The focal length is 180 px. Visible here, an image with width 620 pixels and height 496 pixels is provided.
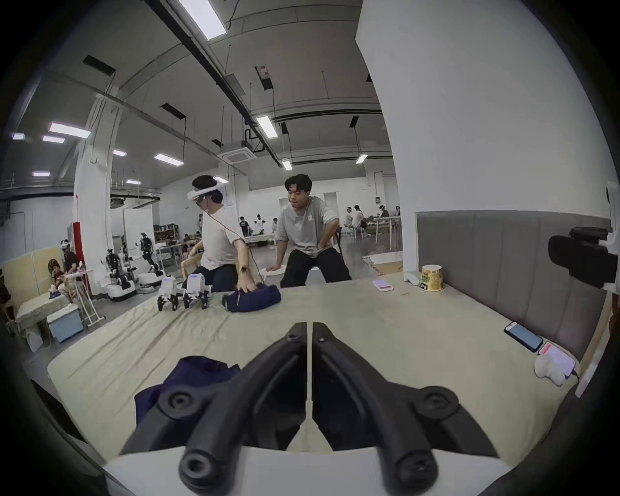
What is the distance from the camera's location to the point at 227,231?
1.27 meters

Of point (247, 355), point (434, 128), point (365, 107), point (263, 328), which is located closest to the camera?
point (247, 355)

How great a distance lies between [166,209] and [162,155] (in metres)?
5.32

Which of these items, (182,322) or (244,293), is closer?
(182,322)

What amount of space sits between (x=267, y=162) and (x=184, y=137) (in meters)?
4.29

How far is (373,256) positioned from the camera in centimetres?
353.8

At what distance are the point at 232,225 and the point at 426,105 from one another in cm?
155.9

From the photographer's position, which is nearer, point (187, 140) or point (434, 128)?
point (434, 128)

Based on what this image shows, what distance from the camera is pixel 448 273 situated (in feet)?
2.48

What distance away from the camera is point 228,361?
1.499 feet

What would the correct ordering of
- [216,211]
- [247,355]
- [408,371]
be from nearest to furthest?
1. [408,371]
2. [247,355]
3. [216,211]

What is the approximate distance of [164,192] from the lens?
761.5 cm

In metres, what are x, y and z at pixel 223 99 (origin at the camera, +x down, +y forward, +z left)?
(-4.672, 4.073, 2.728)

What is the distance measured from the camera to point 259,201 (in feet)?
26.73

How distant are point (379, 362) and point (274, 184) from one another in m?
8.60

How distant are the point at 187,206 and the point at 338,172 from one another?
760.4 cm

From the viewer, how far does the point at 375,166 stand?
7750 millimetres

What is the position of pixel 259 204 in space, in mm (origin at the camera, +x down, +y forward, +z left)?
(-2026, 8146, 2373)

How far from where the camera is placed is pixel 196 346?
0.52 metres

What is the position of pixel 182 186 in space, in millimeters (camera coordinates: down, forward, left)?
(-3239, 7730, 6657)

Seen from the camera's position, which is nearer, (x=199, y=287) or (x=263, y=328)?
(x=263, y=328)

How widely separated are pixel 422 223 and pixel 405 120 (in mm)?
799

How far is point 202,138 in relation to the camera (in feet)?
18.53
